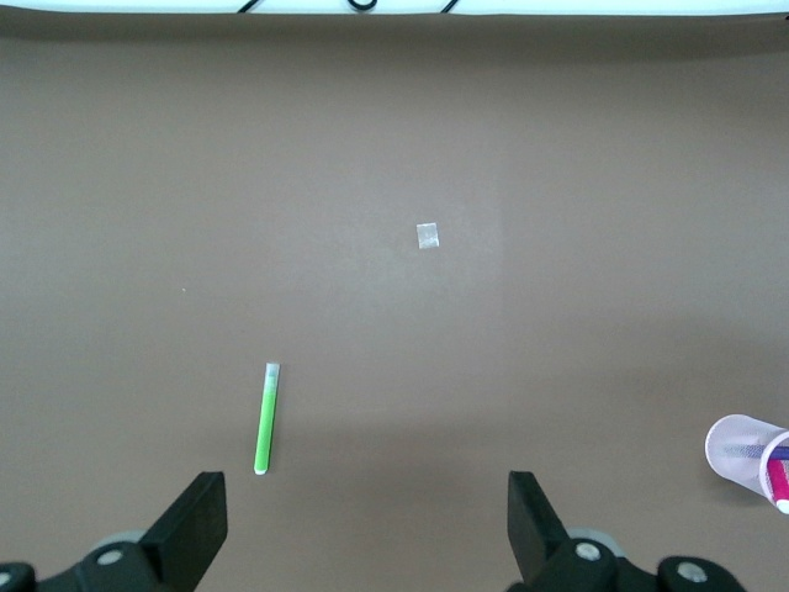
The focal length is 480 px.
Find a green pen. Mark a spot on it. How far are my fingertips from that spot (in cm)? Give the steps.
Where the fingertips would meet: pixel (368, 482), depth ≈ 16.4 cm
Green pen: pixel (265, 419), depth ≈ 56.8 cm
Ahead = object depth - fingertip depth = 56.8 - 16.4 = 40.4 cm
Right of the fingertips ≈ -14.8 cm
Down from the fingertips ≈ 7.9 cm
Straight-line distance = √(ahead² + right² + down²) = √(40.4² + (-14.8)² + 7.9²) = 43.7 cm
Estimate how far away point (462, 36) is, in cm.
58.1
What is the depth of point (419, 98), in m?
0.58
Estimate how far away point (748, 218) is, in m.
0.59
